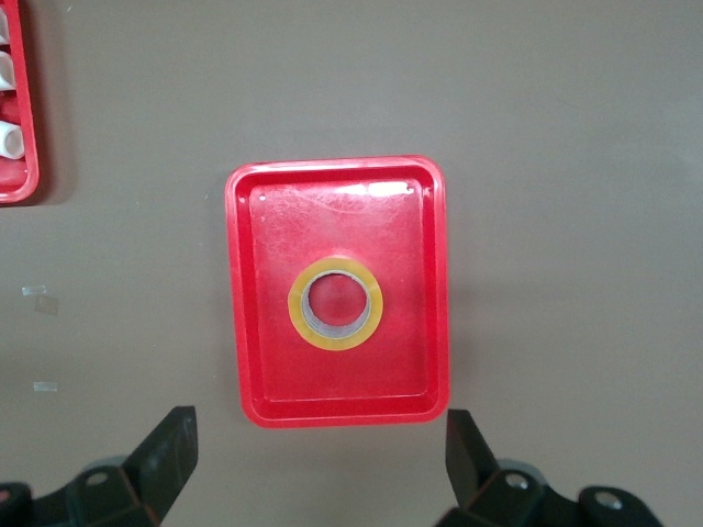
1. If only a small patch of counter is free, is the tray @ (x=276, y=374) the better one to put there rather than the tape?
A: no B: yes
A
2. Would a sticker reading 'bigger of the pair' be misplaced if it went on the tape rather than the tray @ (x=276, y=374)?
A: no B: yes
B
